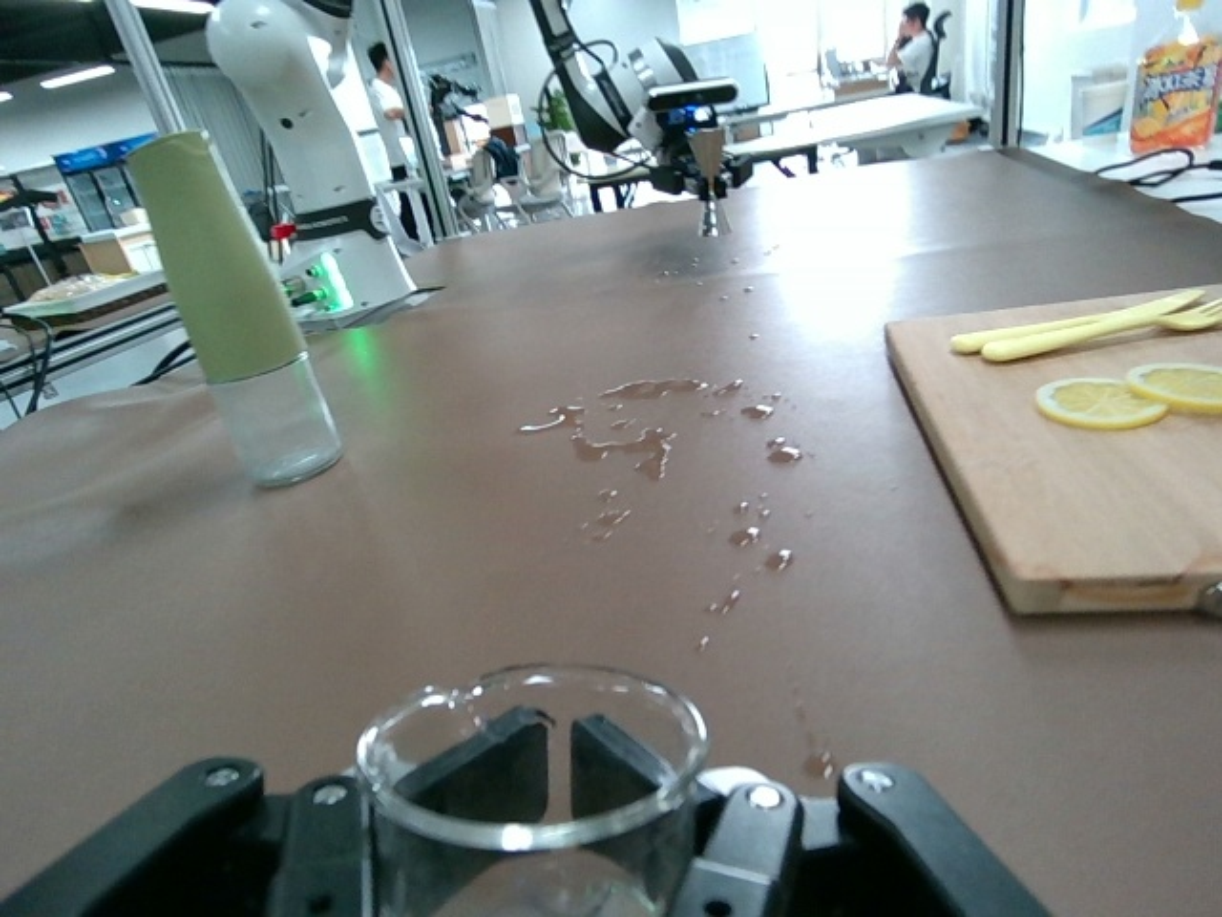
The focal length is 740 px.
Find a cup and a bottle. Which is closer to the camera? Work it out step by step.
Cup: at (531, 791), depth ≈ 13.3 cm
Bottle: at (1177, 67), depth ≈ 102.4 cm
Compare the depths: 13.3 < 102.4
Answer: cup
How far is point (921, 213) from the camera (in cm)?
97.6
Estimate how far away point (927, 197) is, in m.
1.063
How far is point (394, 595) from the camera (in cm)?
37.6
